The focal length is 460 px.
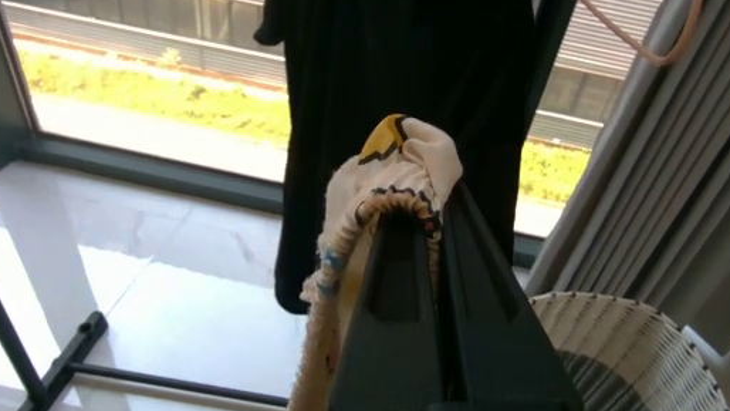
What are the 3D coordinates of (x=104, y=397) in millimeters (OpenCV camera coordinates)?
(-685, 505, 1235)

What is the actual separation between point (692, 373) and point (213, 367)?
3.899 ft

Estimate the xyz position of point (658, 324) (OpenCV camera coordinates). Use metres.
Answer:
(0.659, 0.268, 0.992)

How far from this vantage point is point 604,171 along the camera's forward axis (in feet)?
5.078

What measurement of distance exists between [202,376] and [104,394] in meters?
0.245

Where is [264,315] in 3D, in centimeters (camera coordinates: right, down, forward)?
(-32.1, 35.3, 150.2)

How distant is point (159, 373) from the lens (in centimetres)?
130.3

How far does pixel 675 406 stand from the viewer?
3.066 ft

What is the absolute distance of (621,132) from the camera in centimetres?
149.9

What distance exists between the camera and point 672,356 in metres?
0.967

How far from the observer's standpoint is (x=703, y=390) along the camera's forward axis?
0.873 meters

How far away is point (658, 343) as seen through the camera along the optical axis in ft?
3.282

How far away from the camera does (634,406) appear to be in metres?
1.030

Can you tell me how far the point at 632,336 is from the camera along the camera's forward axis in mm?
1032
